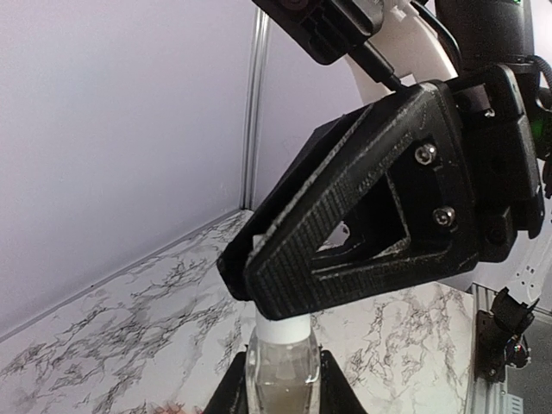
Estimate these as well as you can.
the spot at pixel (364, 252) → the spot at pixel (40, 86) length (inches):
20.9
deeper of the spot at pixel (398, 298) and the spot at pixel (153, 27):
spot at pixel (398, 298)
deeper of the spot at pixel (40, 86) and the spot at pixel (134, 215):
spot at pixel (134, 215)
